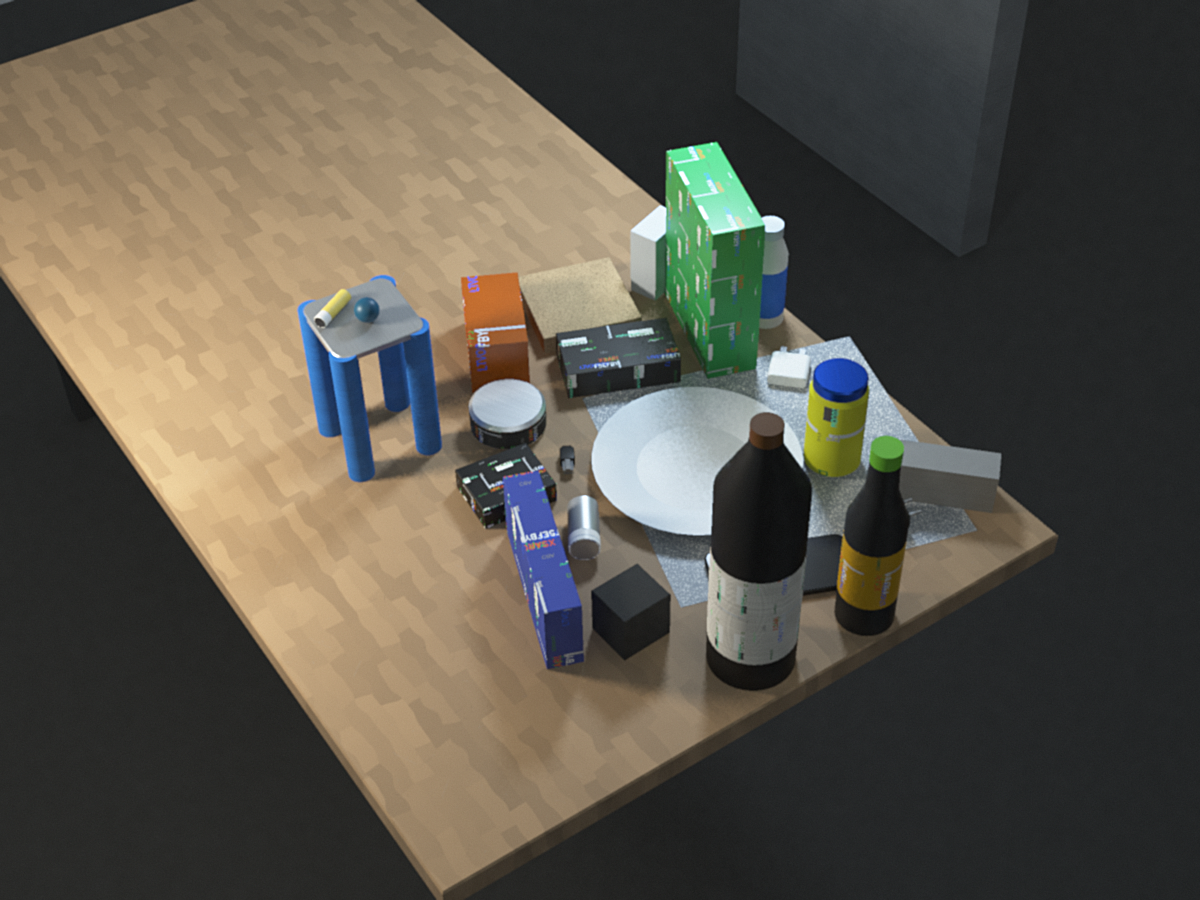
What distance is there between the bottle at (873, 545) and the can at (507, 414)? Answer in meters. No need to be exact. Number only.
=> 0.5
What's the range from the camera to the point at (131, 890)? Answer in meters. No need to be exact. Number only.
=> 2.5
What's the distance from my viewpoint to the battery at (332, 308)? Answer in meters. No need to be exact. Number only.
=> 1.8
Which lies at a shorter distance from the camera: the bottle at (873, 545) or the point at (1073, 592)?
=> bottle at (873, 545)
